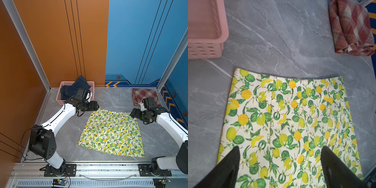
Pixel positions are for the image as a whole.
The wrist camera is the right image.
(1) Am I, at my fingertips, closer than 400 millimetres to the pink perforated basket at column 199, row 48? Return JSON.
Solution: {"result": true}
